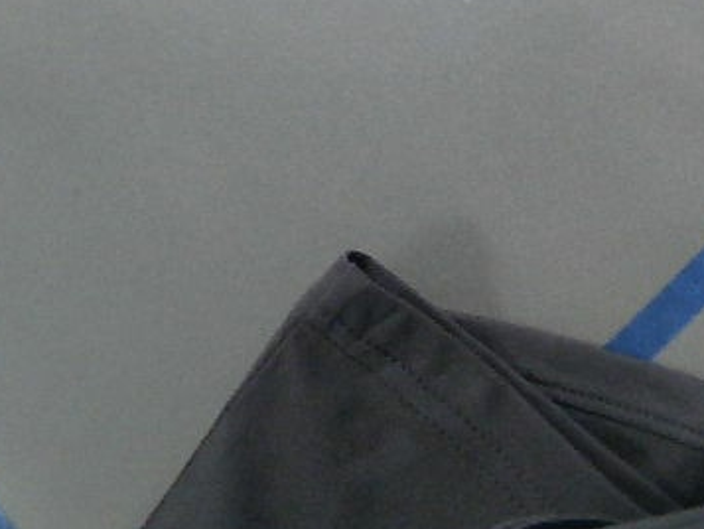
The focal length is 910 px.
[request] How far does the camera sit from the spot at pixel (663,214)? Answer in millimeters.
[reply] 219 mm
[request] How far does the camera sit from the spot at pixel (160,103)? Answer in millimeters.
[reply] 255 mm
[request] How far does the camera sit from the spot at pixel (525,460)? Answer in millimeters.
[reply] 227 mm
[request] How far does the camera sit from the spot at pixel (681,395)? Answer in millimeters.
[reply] 218 mm
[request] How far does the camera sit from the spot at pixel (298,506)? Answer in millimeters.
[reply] 245 mm
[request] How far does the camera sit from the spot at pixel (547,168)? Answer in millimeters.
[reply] 226 mm
